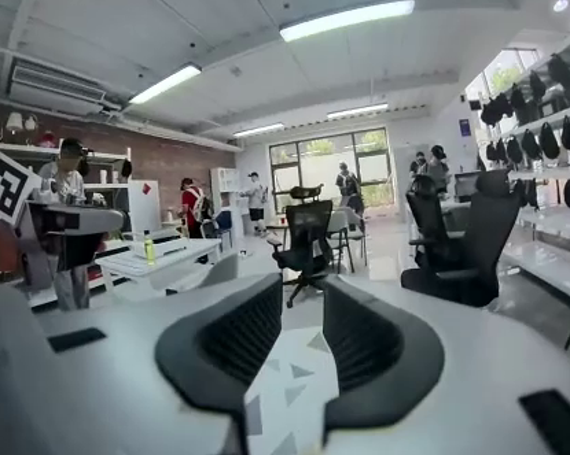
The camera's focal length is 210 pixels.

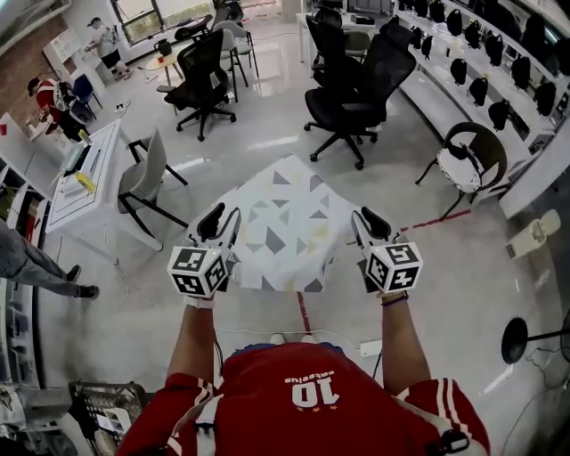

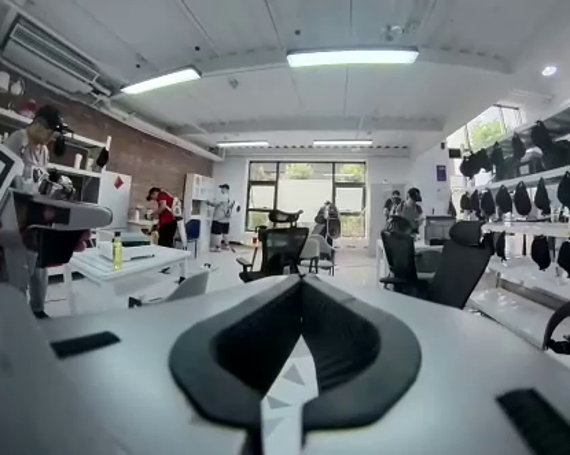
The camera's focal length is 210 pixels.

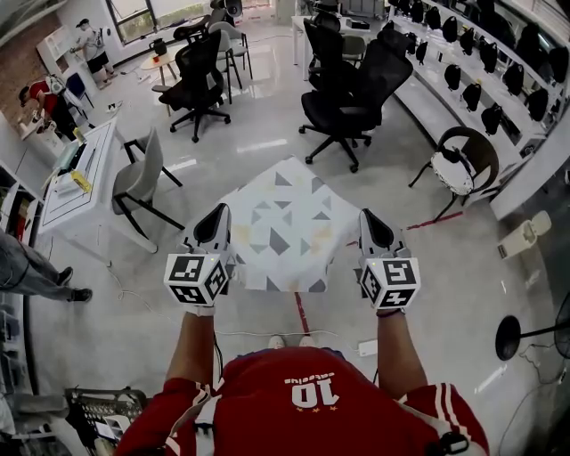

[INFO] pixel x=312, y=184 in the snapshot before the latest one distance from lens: 4.5 meters
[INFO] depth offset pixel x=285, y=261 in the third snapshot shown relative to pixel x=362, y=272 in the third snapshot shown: -1.7 meters
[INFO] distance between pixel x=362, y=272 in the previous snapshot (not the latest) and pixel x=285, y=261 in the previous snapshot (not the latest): 2.2 meters
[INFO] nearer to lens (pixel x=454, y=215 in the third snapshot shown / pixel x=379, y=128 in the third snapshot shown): Pixel x=379, y=128 in the third snapshot shown
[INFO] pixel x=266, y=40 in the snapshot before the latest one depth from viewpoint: 1.5 meters
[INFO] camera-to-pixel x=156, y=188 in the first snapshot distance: 3.2 meters
